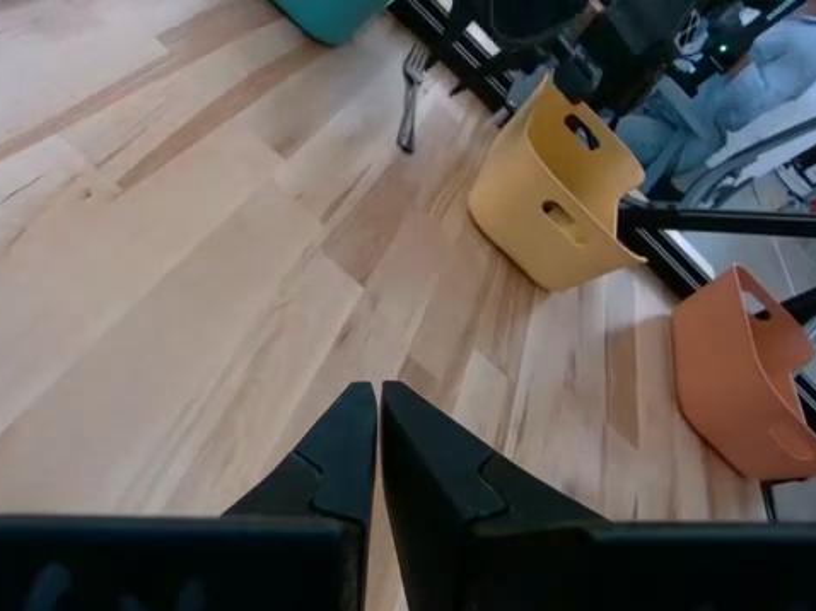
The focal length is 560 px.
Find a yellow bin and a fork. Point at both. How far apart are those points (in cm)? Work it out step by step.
Yellow bin: pixel (577, 159), depth ≈ 57.5 cm
Fork: pixel (415, 60), depth ≈ 56.9 cm
Difference across the image ≈ 19.8 cm
Depth difference = 57.5 - 56.9 = 0.6 cm
Total distance = sqrt(difference across the image^2 + depth difference^2) = sqrt(19.8^2 + 0.6^2) = 19.8 cm
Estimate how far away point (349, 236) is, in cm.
36.7
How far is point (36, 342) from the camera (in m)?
0.220
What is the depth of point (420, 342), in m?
0.355
